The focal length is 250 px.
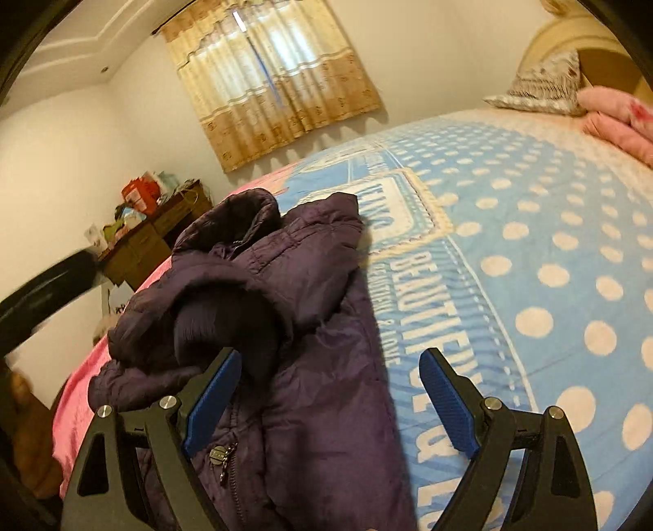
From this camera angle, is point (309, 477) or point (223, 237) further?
point (223, 237)

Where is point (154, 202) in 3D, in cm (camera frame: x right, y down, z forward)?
(-160.4, -71.8, 183.9)

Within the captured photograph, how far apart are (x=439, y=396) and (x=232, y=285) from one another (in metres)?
0.132

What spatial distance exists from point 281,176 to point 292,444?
1.056 m

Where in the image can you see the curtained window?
[273,82]

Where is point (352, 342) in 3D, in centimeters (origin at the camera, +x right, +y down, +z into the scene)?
(1.6, 4.2, 16.7)

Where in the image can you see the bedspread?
[550,266]

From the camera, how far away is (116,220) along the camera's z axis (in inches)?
62.31

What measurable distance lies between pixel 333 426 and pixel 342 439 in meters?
0.010

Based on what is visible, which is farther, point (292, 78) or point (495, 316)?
point (292, 78)

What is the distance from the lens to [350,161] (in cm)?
71.2

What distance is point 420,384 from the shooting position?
0.464 feet

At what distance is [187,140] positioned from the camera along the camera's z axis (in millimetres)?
1859

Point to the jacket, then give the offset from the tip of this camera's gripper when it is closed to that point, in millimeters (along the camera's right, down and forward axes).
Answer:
(285, 326), offset (-32, -4, 47)

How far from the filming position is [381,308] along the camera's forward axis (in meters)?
0.208

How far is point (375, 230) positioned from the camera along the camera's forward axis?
12.47 inches

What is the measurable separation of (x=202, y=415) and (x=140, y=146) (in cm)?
301.9

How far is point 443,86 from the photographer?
4.742 feet

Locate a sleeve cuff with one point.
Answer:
(220, 322)

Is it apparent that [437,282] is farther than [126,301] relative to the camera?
No

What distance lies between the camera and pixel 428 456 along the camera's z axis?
0.337 ft
